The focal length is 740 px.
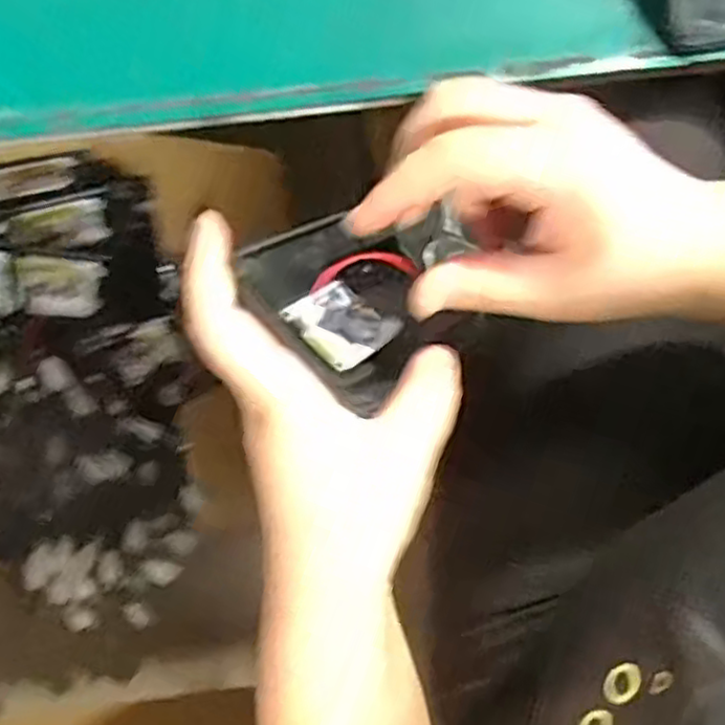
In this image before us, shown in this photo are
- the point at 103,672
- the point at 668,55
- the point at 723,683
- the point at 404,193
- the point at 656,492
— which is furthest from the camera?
the point at 103,672

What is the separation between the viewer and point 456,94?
262 mm

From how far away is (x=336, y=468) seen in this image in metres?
0.269

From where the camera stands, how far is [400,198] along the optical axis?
26.4 cm

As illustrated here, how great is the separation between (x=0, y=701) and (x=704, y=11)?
1100 mm

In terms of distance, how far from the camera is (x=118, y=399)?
82.6 cm

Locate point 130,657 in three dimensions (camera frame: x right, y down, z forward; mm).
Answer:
(-323, 415, 1025)

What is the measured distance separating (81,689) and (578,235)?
1.014 m

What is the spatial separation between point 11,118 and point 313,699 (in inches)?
12.09

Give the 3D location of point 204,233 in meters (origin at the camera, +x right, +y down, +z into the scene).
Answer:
(-0.059, -0.048, 0.285)

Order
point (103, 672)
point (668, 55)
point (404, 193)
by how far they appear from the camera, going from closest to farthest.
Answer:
1. point (404, 193)
2. point (668, 55)
3. point (103, 672)

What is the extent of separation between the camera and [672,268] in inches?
10.36

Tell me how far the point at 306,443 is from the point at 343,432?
1.4cm

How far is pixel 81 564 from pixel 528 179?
2.283 ft

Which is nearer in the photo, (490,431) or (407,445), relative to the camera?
(407,445)

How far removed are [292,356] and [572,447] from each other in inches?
11.27

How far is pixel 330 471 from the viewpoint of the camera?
0.269 m

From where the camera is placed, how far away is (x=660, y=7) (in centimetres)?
37.1

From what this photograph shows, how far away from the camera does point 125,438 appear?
0.829 metres

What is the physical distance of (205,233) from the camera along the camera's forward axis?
0.934 ft

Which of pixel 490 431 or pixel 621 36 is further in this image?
pixel 490 431

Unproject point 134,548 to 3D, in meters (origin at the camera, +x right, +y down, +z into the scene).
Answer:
(-0.244, 0.202, 0.797)
